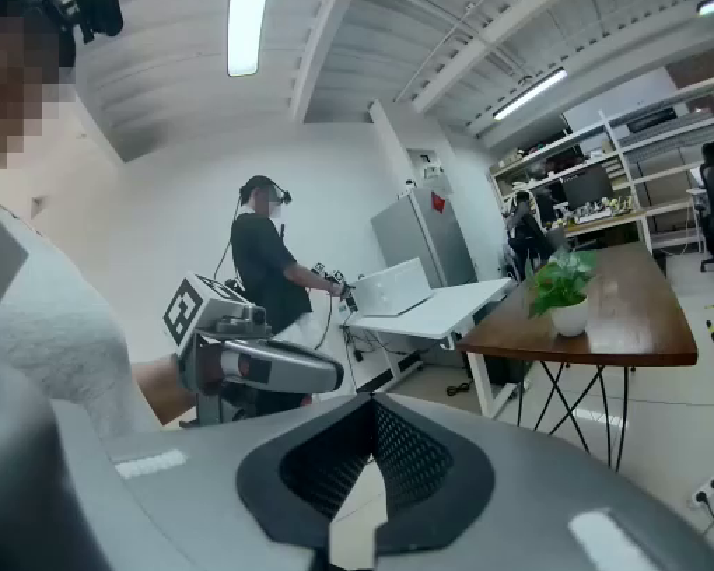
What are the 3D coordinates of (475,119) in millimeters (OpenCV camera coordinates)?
(1958, -2898, 2815)

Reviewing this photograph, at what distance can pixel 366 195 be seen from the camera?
2030 millimetres

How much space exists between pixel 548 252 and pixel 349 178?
1.941 metres

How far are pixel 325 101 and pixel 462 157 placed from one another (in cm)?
210.7

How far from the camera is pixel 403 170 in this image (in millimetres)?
2132

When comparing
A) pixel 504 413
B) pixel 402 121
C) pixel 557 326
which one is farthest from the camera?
pixel 402 121

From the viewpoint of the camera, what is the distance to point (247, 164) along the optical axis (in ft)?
5.435

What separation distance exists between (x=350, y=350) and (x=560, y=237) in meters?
1.991

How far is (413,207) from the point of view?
1.509 m

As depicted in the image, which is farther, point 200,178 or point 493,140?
point 493,140

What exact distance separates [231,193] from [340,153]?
1.130m

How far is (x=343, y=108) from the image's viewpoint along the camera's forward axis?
6.828 feet

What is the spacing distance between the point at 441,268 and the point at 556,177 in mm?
2607

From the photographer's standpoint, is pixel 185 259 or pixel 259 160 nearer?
pixel 185 259

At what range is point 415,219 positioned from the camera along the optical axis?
1.534 metres

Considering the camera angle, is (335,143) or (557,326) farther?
(335,143)

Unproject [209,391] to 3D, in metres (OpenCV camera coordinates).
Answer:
(-0.146, 0.100, 0.172)

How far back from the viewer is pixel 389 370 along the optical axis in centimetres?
184.3

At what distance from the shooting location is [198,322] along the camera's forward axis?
6.79 inches

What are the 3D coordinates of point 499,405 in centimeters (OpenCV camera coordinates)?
(81.6, 69.3, 96.4)

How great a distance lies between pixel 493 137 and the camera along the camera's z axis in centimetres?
296.9

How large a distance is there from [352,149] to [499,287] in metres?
2.024

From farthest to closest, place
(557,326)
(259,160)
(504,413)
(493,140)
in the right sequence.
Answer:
1. (493,140)
2. (259,160)
3. (504,413)
4. (557,326)
